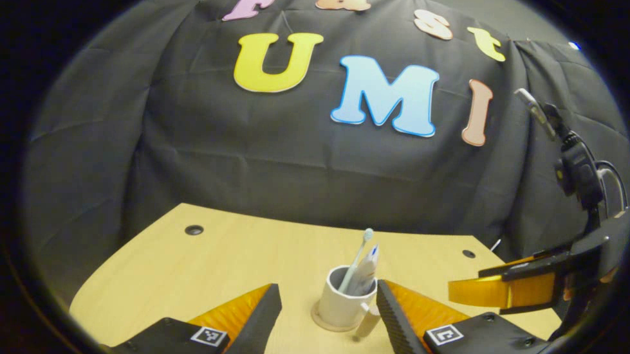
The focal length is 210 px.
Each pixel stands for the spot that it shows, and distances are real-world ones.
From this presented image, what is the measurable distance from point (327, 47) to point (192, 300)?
1029 mm

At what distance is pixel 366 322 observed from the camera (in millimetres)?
233

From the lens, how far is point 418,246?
24.76 inches

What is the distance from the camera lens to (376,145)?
76.7 cm

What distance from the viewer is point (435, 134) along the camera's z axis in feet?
2.35

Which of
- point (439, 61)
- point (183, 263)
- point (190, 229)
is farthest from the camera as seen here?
point (439, 61)

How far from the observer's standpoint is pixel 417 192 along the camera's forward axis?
2.555 feet

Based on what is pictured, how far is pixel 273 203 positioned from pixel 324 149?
1.069ft

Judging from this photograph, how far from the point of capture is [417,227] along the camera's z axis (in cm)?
81.1

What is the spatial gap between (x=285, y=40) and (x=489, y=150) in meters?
1.07

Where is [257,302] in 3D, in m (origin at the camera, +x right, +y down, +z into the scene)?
(-0.039, 0.090, 0.105)

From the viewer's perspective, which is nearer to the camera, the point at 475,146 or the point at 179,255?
the point at 179,255

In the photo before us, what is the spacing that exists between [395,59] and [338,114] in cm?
37.5

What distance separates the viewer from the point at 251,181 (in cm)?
82.1

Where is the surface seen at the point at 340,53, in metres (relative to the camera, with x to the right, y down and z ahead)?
(0.092, -0.585, 0.705)

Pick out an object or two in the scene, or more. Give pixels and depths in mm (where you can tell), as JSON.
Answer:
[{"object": "toothpaste tube", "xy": [366, 270]}, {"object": "wooden desktop", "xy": [227, 265], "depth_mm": 428}, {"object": "round tan coaster", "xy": [321, 324], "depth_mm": 288}, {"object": "white cup", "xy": [340, 303], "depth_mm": 260}]

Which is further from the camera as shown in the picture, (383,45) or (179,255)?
(383,45)

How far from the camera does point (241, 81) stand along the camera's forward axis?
0.75m
